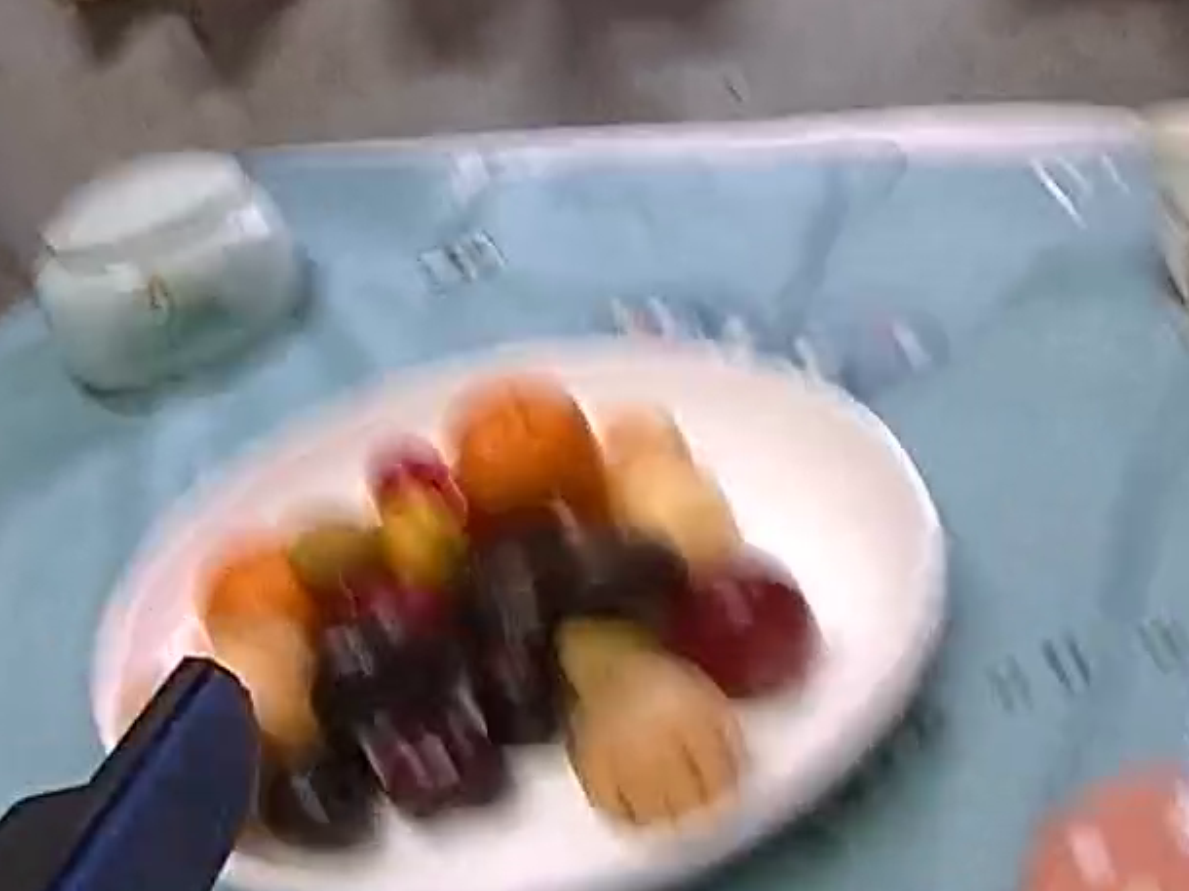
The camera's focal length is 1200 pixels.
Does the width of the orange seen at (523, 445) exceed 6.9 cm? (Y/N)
N

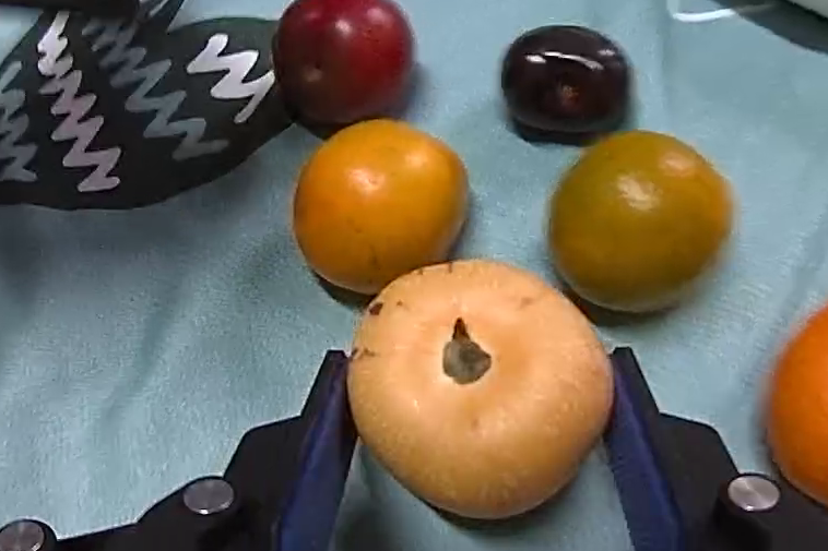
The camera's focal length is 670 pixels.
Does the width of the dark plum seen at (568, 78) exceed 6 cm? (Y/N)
N

